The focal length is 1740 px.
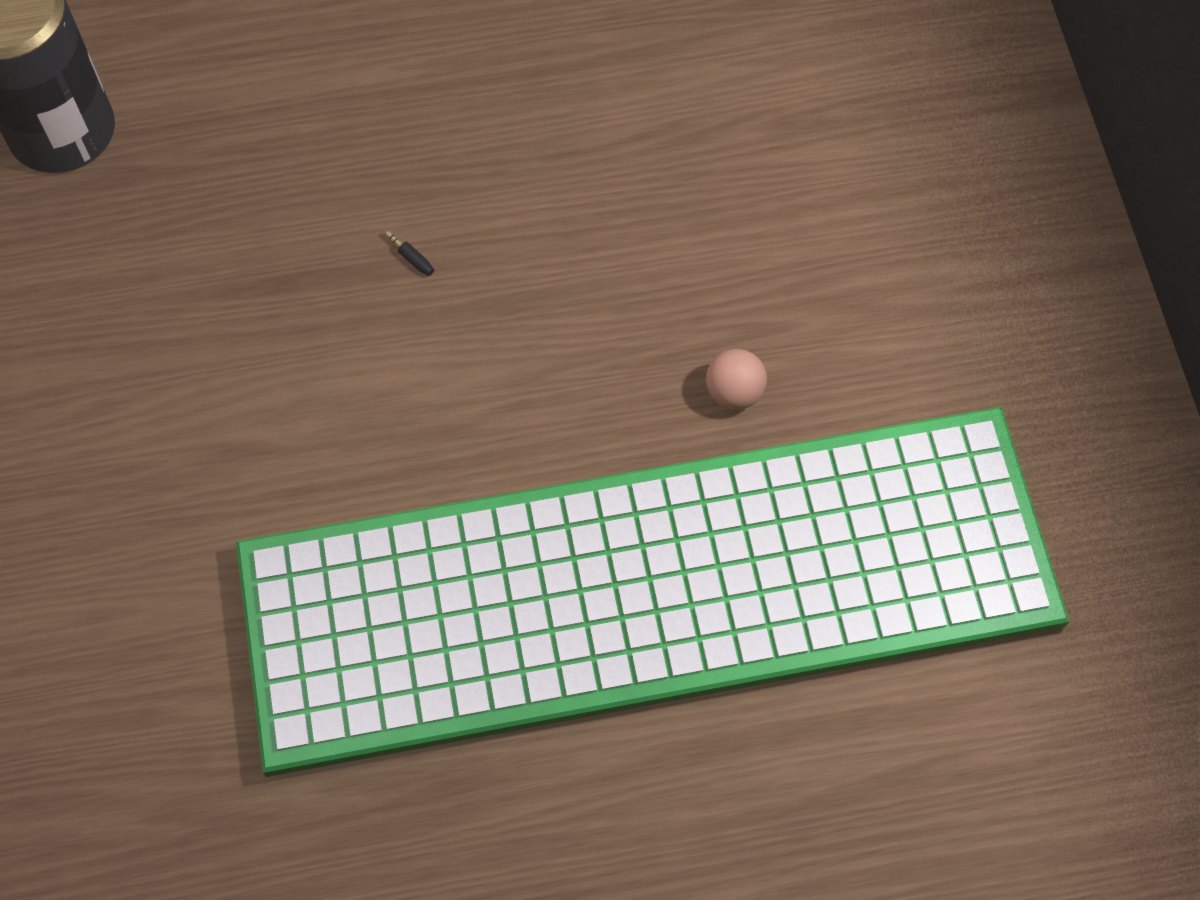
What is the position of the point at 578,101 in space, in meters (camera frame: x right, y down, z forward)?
(-0.013, -0.217, 1.081)

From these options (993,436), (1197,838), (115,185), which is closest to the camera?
(1197,838)

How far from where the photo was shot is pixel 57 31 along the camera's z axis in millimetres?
959

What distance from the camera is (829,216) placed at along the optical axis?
104.9cm

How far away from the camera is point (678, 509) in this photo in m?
0.95

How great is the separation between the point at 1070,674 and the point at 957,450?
0.446 ft

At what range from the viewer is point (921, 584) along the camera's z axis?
0.94 meters

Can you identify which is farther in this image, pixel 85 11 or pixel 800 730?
pixel 85 11

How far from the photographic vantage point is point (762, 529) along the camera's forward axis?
0.95m

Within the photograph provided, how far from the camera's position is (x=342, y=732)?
2.958ft

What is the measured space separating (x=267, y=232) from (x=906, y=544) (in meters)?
0.42

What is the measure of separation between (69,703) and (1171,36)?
696 millimetres

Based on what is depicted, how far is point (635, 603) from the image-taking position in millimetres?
931

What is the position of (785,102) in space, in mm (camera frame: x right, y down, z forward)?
(115, -216, 1082)

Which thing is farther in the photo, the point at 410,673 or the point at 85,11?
the point at 85,11

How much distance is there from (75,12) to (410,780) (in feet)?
1.79

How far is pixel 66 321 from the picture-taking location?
101.7 centimetres
